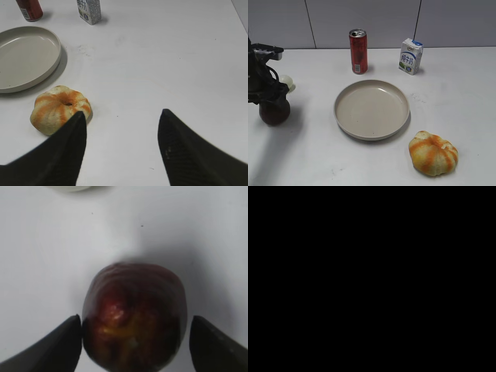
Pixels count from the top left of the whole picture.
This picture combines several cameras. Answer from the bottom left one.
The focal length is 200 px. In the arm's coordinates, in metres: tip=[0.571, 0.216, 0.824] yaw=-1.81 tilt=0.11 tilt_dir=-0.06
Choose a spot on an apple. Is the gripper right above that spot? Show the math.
Apple: at (134, 318)
Going straight down, the gripper lands at: (135, 332)
Offset right in the image ≈ 0.000 m
Offset up in the image ≈ 0.021 m
Image right, in the arm's axes = (cos(yaw), sin(yaw)) = (cos(-1.81), sin(-1.81)) = (-0.237, -0.972)
Image up, in the arm's axes = (-sin(yaw), cos(yaw)) = (0.972, -0.237)
Move = offset right × image right + offset up × image up = 0.000 × (-0.237, -0.972) + 0.021 × (0.972, -0.237) = (0.020, -0.005) m
Goal = tip + move = (0.571, 0.216) + (0.020, -0.005) = (0.591, 0.211) m
Length of the move = √(0.020² + (-0.005)²) = 0.021 m
Lined up (within 0.02 m)? 0.021 ≥ 0.02, so no
